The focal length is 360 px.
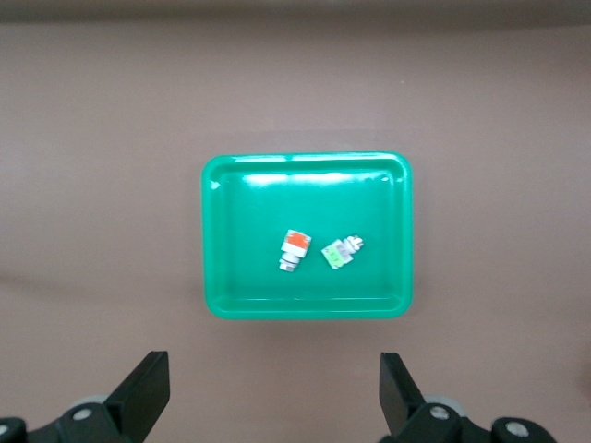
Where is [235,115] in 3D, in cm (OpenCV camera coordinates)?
(-10.4, -18.0, 58.6)

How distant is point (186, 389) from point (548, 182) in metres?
0.705

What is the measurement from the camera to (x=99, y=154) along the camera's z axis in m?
0.603

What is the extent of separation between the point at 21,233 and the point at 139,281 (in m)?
0.225

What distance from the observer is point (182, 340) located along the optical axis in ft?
2.052

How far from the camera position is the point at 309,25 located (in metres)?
0.569

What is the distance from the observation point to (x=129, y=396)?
116 millimetres

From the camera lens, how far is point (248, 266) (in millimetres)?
607

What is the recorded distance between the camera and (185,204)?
603mm

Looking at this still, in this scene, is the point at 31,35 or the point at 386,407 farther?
the point at 31,35

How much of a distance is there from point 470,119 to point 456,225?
172 mm

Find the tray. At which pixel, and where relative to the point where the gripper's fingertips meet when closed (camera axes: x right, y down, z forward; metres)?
(249, 195), offset (-0.070, -0.113, 0.431)

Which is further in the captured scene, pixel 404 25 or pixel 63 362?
pixel 63 362

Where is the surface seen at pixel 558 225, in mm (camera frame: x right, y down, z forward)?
(423, 0, 577)

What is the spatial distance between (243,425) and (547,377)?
0.529m

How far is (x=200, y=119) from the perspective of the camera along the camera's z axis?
23.21 inches

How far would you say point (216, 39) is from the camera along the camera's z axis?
0.577 meters
